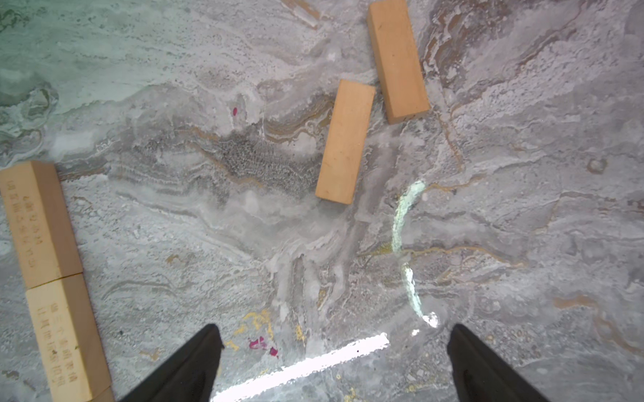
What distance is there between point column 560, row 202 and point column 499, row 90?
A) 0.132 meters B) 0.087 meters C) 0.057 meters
B) 0.087 meters
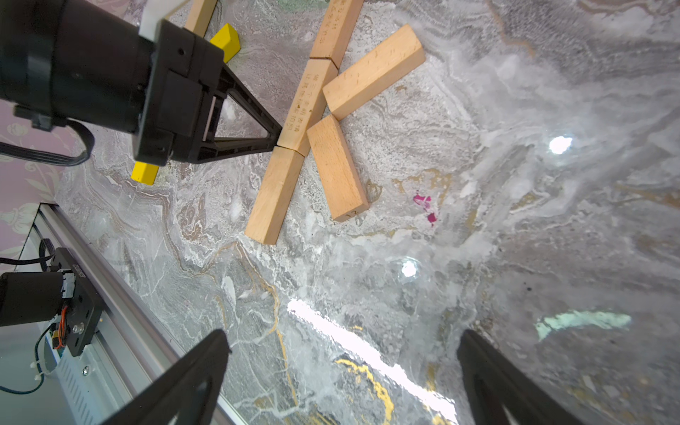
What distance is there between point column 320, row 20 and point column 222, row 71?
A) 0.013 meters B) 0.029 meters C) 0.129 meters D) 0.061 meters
C) 0.129 meters
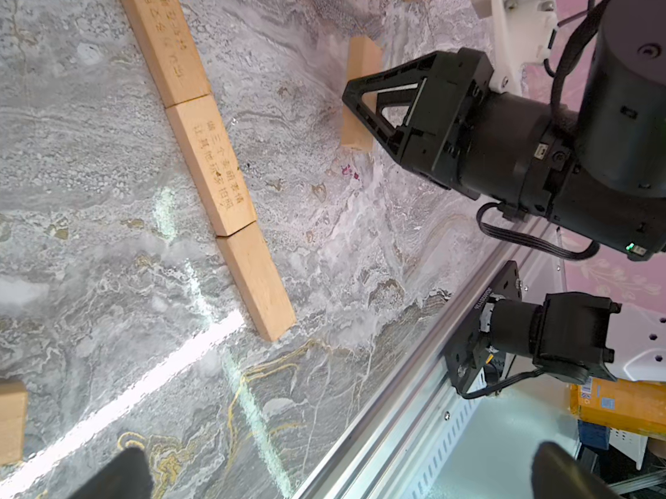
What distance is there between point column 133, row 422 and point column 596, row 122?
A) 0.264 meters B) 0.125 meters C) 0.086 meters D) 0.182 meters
A) 0.264 meters
